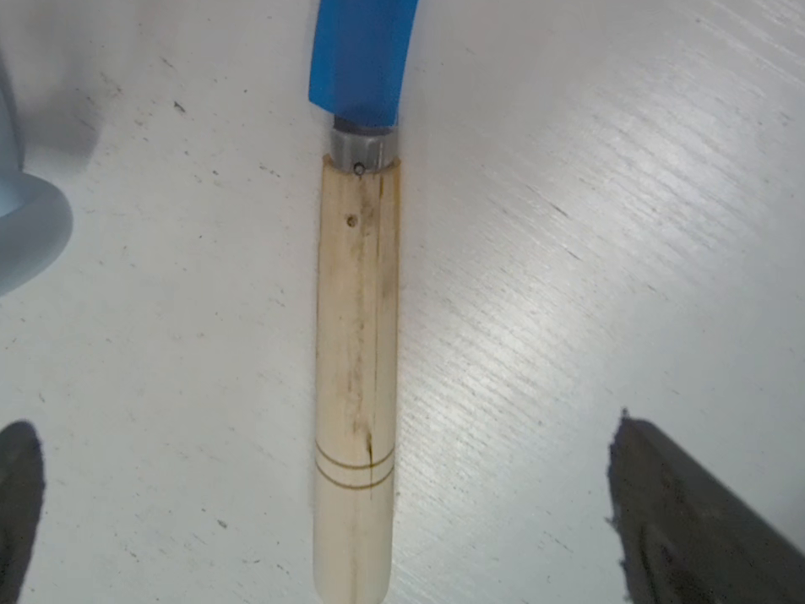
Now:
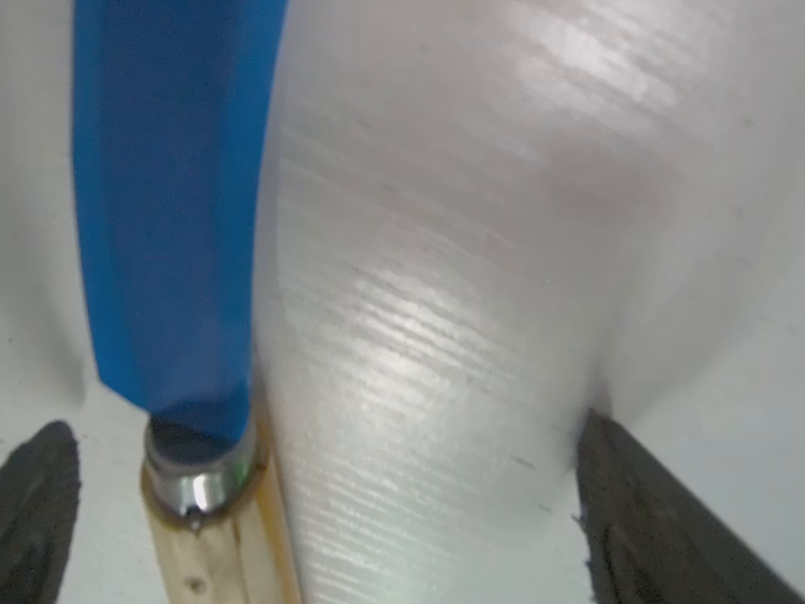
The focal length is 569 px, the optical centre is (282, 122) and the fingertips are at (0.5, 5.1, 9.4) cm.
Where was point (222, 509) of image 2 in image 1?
[374, 171]
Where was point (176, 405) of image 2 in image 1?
[351, 109]
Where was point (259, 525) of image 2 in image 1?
[388, 203]
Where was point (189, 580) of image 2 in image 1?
[347, 216]
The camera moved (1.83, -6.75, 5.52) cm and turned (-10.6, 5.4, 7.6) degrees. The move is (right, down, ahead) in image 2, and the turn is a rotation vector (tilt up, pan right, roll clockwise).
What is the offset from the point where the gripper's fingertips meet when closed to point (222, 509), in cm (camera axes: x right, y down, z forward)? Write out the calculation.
Same point in image 1: (374, 171)
Lens distortion: small
With the camera's turn undone = (374, 171) rotated by (10.6, -5.4, -7.6) degrees = (318, 57)
Parallax in y = 57 - 509 = -452 px
Pixels from centre = 57 - 122 = -65 px
Depth = (focal length × move down - pixels from centre × move ahead) / parallax = (569 × (-6.75) - (-65) × 5.52) / (-452) = (-3840.75 - (-358.8)) / (-452) = -3481.95 / (-452) = 7.7 cm
Right of the camera ≈ -0.8 cm
Down from the camera ≈ 4.9 cm
Offset = (right, down, depth) - fingertips = (-0.8, 4.9, 7.7) - (0.5, 5.1, 9.4) = (-1.3, -0.2, -1.7) cm
Would the fingertips close on that exact spot? yes
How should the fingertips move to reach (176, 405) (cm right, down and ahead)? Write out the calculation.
Same point in image 1: (351, 109)
Lens distortion: small
With the camera's turn undone = (351, 109) rotated by (10.6, -5.4, -7.6) degrees = (289, -3)
Parallax in y = -3 - 405 = -408 px
Pixels from centre = -3 - 122 = -125 px
Depth = (focal length × move down - pixels from centre × move ahead) / parallax = (569 × (-6.75) - (-125) × 5.52) / (-408) = (-3840.75 - (-690)) / (-408) = -3150.75 / (-408) = 7.7 cm
Right of the camera ≈ -1.5 cm
Down from the camera ≈ 3.6 cm
Offset = (right, down, depth) - fingertips = (-1.5, 3.6, 7.7) - (0.5, 5.1, 9.4) = (-2.0, -1.5, -1.7) cm
Would the fingertips close on that exact spot? no
